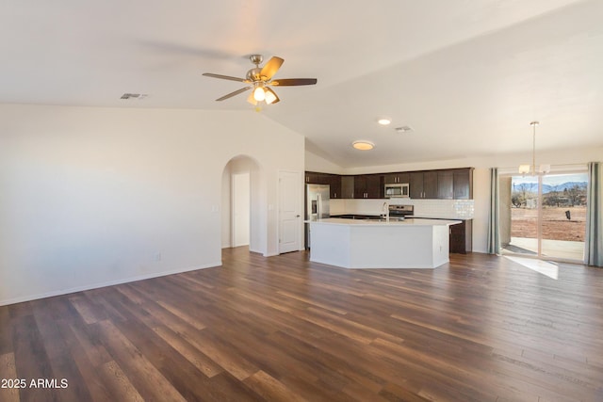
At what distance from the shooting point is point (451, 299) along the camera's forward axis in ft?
13.2

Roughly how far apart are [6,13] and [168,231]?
3.85 metres

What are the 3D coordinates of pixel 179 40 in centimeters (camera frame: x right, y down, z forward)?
(-109, -143, 276)

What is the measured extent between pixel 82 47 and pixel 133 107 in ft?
7.99

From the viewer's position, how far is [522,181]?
7055 mm

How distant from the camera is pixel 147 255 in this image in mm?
5203

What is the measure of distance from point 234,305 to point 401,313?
201 cm

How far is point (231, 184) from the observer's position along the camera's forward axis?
8.34 m

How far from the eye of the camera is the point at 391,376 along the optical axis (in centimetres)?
235

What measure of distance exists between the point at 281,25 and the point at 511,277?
5197 millimetres

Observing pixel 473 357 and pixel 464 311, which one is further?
pixel 464 311

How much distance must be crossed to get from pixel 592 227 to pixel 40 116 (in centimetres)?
958

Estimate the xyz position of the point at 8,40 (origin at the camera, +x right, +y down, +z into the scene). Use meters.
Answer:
(-2.22, -1.22, 2.35)

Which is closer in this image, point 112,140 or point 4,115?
point 4,115

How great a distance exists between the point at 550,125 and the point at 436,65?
2.95m

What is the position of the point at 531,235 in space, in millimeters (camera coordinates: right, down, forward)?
(5152, 780, 6930)

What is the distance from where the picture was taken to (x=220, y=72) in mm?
3689

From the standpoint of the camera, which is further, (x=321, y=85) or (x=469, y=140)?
(x=469, y=140)

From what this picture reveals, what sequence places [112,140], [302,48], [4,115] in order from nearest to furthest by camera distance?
[302,48] → [4,115] → [112,140]

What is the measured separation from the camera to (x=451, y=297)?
4.12m

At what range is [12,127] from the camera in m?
4.04

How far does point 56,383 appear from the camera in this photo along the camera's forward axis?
7.54 feet

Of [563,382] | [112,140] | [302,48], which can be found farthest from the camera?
[112,140]
